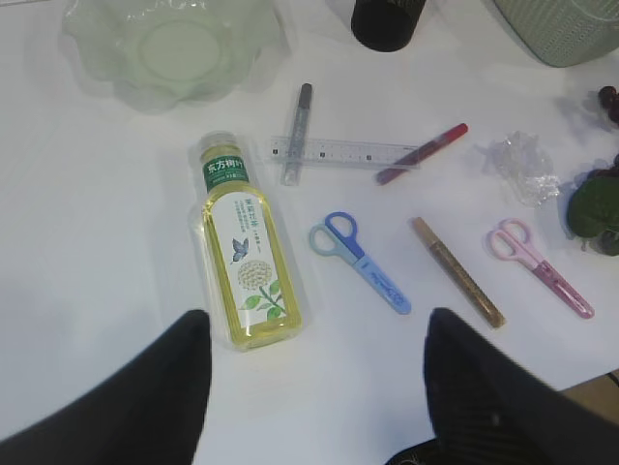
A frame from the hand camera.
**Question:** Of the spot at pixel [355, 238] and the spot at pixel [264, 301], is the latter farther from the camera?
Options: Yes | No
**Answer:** No

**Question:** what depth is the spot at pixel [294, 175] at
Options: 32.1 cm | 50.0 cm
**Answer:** 50.0 cm

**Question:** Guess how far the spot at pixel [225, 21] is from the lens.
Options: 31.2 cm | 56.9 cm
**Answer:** 56.9 cm

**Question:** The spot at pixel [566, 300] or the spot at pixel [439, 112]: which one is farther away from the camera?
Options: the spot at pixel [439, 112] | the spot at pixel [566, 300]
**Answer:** the spot at pixel [439, 112]

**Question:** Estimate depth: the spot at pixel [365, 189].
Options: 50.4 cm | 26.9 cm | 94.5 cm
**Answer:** 50.4 cm

